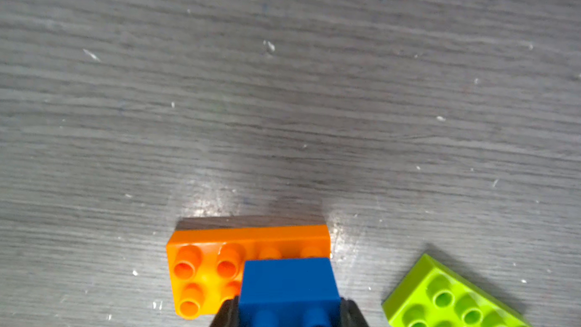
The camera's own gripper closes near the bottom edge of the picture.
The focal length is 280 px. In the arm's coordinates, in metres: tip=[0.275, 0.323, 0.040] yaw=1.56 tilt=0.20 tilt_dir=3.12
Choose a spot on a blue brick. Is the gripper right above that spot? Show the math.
Blue brick: pixel (286, 282)
Spot straight below the gripper: (299, 313)
Error right in the picture: about -0.004 m
Error up in the picture: about 0.010 m
Picture right, in the arm's axes = (cos(yaw), sin(yaw)) = (cos(1.56), sin(1.56)) = (0.011, 1.000)
Picture up, in the arm's axes = (-sin(yaw), cos(yaw)) = (-1.000, 0.011)
Move = error right * picture right + error up * picture up = -0.004 * (0.011, 1.000) + 0.010 * (-1.000, 0.011) = (-0.010, -0.004) m
New position = tip + move = (0.275, 0.323) + (-0.010, -0.004) = (0.265, 0.319) m
Distance to move = sqrt((-0.010)^2 + (-0.004)^2) = 0.011 m
Lined up (within 0.02 m)? 0.011 < 0.02, so yes
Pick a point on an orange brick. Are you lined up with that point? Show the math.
Orange brick: pixel (202, 269)
Spot straight below the gripper: (299, 313)
Error right in the picture: about -0.038 m
Error up in the picture: about 0.004 m
Picture right, in the arm's axes = (cos(yaw), sin(yaw)) = (cos(1.56), sin(1.56)) = (0.011, 1.000)
Picture up, in the arm's axes = (-sin(yaw), cos(yaw)) = (-1.000, 0.011)
Move = error right * picture right + error up * picture up = -0.038 * (0.011, 1.000) + 0.004 * (-1.000, 0.011) = (-0.004, -0.038) m
New position = tip + move = (0.275, 0.323) + (-0.004, -0.038) = (0.271, 0.285) m
Distance to move = sqrt((-0.004)^2 + (-0.038)^2) = 0.038 m
Lined up (within 0.02 m)? 0.038 >= 0.02, so no
